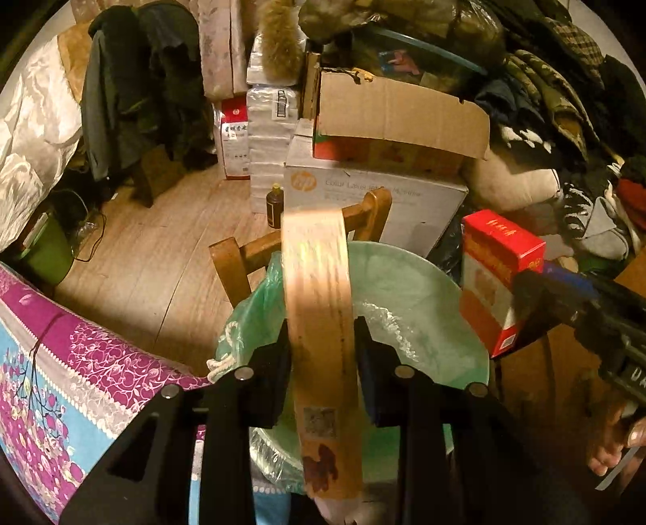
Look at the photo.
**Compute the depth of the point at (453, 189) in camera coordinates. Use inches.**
Around 22 inches.

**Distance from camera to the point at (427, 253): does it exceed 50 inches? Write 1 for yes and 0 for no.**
0

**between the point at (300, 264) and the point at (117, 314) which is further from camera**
The point at (117, 314).

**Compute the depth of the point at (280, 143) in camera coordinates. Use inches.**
Around 30 inches.

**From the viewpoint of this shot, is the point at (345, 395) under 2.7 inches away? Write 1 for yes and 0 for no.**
0

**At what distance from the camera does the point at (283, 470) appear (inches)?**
Around 6 inches.

